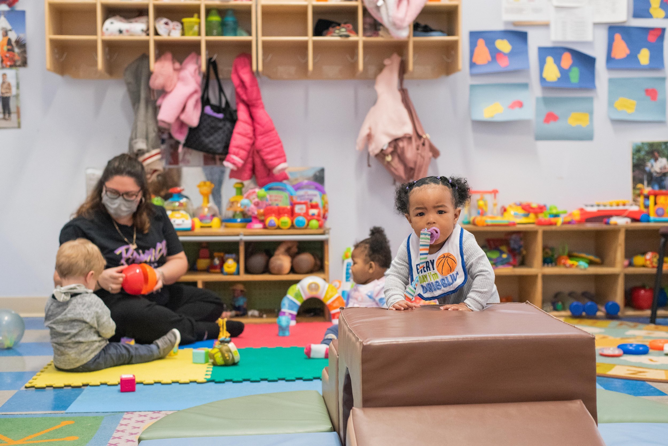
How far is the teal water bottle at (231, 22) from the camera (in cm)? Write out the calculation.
Endpoints: (230, 9), (229, 36)
True span ~ 18.6 cm
Apparent span = sqrt((230 - 229)**2 + (36 - 9)**2) = 27 px
Focal length ~ 610 px
Distance = focal length * true span / apparent span = 610 * 18.6 / 27 = 420.2 cm
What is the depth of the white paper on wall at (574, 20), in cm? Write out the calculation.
Endpoints: (550, 21), (592, 21)
True span ~ 31.5 cm
Apparent span = 592 - 550 = 42 px
Distance = focal length * true span / apparent span = 610 * 31.5 / 42 = 457.5 cm
